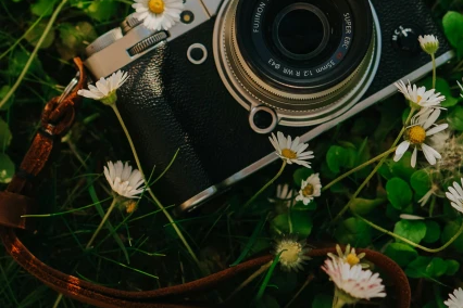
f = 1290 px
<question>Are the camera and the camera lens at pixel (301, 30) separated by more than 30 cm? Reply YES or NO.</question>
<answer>YES</answer>
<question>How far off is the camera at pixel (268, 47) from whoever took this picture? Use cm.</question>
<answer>49.7 cm</answer>
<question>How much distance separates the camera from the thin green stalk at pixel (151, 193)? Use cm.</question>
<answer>50.2 cm</answer>
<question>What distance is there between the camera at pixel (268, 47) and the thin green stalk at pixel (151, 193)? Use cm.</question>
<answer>7.3 cm</answer>
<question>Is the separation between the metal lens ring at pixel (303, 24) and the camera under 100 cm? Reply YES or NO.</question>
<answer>YES</answer>
